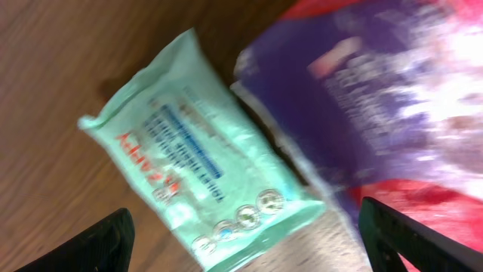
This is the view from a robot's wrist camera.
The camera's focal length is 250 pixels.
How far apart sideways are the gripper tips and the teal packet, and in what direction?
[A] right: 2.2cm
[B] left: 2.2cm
[B] left: 2.2cm

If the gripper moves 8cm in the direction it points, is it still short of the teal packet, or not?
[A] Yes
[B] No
[B] No

